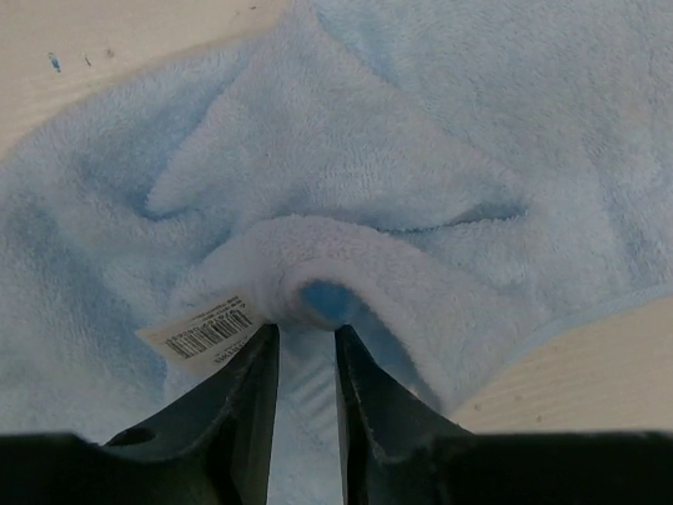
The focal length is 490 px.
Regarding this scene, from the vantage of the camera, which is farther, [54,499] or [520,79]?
[520,79]

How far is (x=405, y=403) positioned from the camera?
0.289 feet

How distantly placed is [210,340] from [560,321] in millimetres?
138

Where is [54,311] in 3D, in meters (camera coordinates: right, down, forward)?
(-0.099, 0.021, 0.170)

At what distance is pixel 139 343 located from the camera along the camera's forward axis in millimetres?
177

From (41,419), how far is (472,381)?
16.5 cm

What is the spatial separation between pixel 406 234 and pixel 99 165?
10.6 centimetres

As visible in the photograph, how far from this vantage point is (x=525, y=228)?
177 millimetres

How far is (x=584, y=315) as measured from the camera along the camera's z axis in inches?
7.81

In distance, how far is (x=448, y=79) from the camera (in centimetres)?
16.5

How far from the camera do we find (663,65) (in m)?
0.180

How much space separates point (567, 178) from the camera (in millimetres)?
186

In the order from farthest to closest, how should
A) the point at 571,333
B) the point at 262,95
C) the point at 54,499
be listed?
the point at 571,333
the point at 262,95
the point at 54,499

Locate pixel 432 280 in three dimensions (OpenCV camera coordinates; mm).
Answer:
(32, 9, 162)

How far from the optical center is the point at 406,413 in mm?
84

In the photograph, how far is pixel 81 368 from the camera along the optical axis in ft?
0.575

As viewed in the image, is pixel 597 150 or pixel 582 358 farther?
pixel 582 358

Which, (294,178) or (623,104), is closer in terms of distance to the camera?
(294,178)

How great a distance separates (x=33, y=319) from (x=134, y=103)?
0.084 metres

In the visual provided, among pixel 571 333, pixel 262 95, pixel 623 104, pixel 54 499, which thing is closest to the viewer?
pixel 54 499

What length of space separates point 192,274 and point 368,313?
0.061m

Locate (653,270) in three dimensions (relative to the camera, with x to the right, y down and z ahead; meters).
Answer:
(0.129, 0.007, 0.197)

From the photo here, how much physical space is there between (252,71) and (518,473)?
148 millimetres
